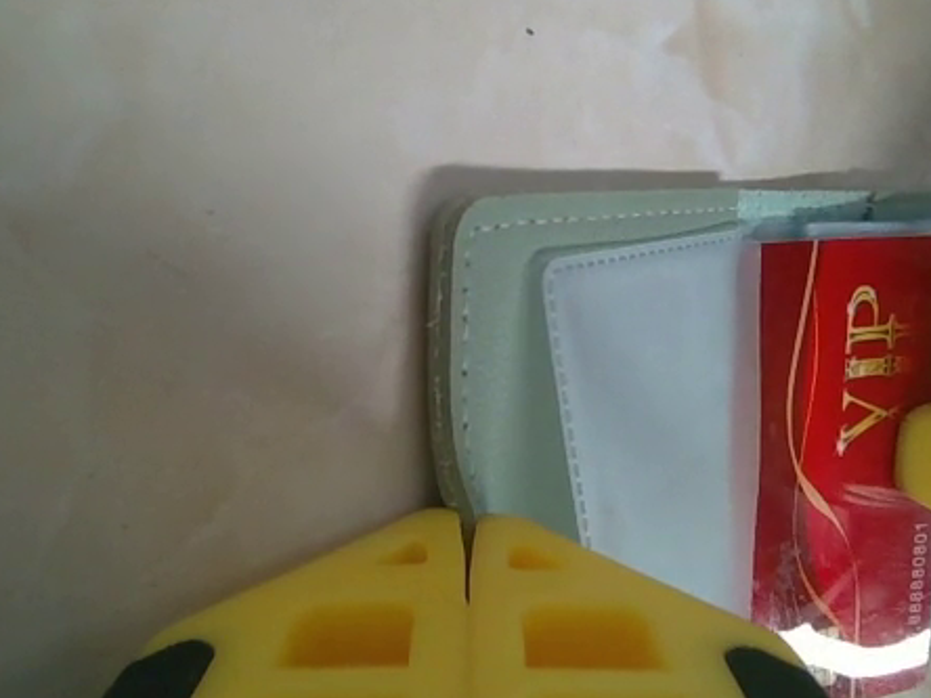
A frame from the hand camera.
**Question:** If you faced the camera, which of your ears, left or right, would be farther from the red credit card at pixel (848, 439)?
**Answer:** Right

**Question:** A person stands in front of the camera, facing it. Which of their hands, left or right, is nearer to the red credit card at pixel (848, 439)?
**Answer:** Left

